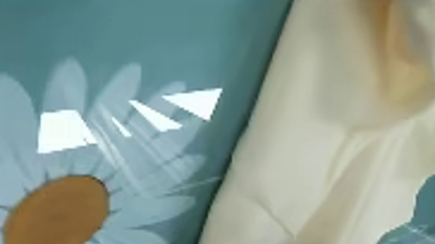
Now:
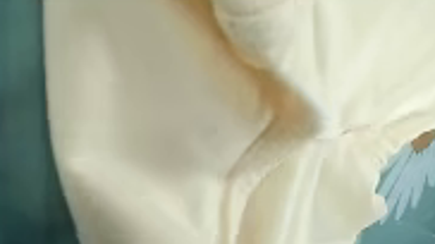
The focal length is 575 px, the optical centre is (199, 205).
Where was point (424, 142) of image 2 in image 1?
out of view
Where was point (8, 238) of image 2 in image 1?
[222, 148]
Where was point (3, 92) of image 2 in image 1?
[248, 62]
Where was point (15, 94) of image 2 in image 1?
[253, 64]
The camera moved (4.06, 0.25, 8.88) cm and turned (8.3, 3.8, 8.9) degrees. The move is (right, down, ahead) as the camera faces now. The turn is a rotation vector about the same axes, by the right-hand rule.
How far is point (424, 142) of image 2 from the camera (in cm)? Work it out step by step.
Match in image 1: out of view, so can't triangulate
Depth ~ 31.2 cm
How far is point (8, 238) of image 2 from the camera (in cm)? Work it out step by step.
Match in image 1: (222, 148)
Lens distortion: small
With the camera's turn undone = (222, 148) rotated by (-8.3, -3.8, -8.9) degrees = (181, 231)
Parallax in x = 181 - 8 = 173 px
Pixels from centre = 181 - 199 = -18 px
Depth = (focal length * move right - pixels from centre * move ahead) / parallax = (575 * 4.06 - (-18) * 8.88) / 173 = (2334.5 - (-159.84)) / 173 = 2494.34 / 173 = 14.4 cm
